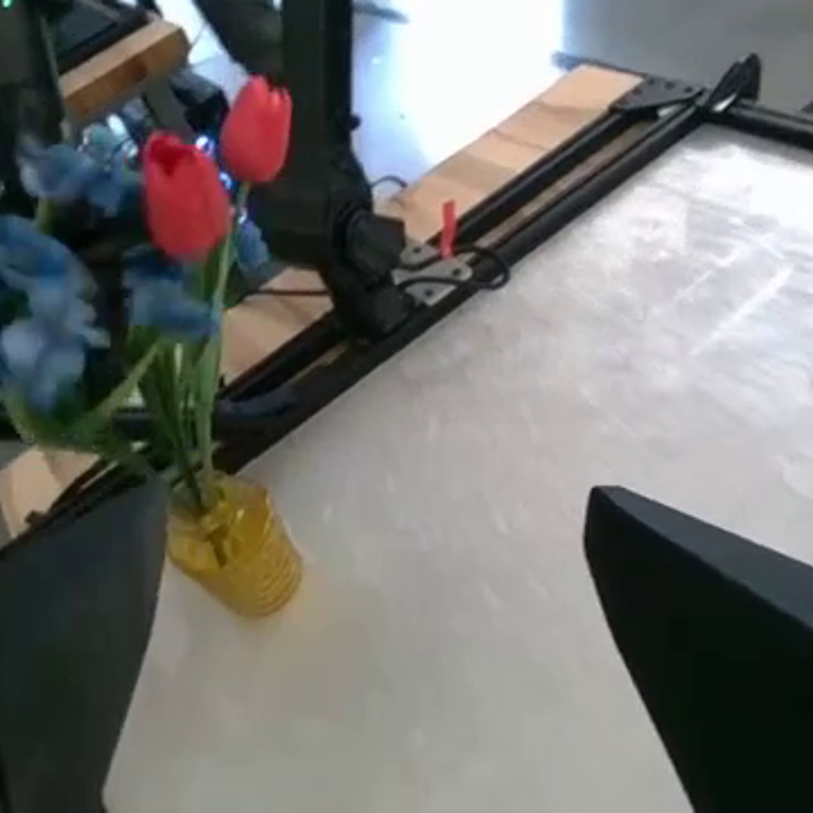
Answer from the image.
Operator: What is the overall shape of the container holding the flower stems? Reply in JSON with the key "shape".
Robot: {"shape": "cylindrical"}
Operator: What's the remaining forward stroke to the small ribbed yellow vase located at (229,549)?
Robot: Roughly 278 mm.
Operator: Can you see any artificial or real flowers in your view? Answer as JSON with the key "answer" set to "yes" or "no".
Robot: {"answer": "yes"}
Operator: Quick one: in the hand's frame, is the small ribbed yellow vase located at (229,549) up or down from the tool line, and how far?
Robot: Down: 179 mm.
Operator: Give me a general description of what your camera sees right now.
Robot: A pale work surface with a black frame and wooden edging fills most of the view, with two dark gripper fingers in the lower corners. On the left, red tulips and blue flowers stand in a yellow container. Behind them are black mechanical parts with cables, and a bright floor is visible beyond the table.
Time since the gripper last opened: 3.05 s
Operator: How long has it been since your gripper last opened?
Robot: It has been 3.05 s since my gripper last opened.
